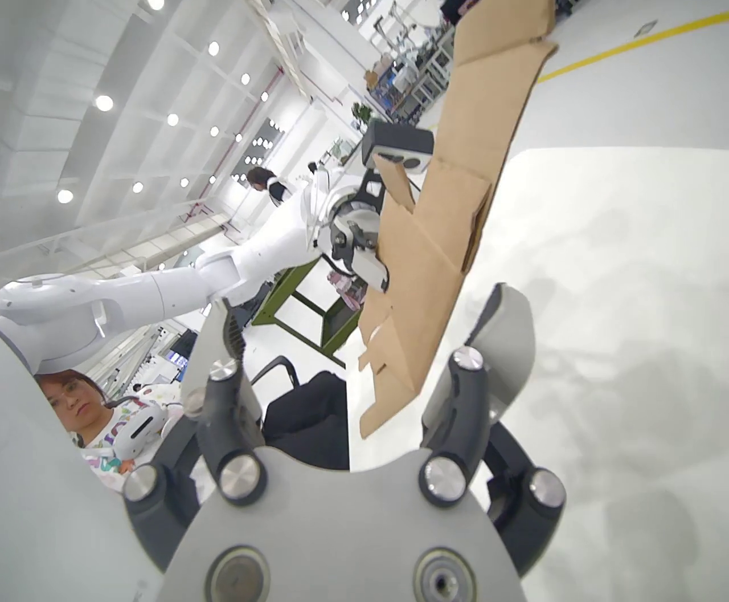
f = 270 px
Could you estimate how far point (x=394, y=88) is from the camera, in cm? Roughly 494.4cm.
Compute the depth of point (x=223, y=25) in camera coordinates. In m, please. Roughly 4.149m.
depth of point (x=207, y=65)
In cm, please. Roughly 447.3cm.
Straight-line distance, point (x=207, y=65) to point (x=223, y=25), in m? Roughly 0.687m.
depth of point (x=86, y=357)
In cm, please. Roughly 40.0cm.
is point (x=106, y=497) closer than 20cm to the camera No.
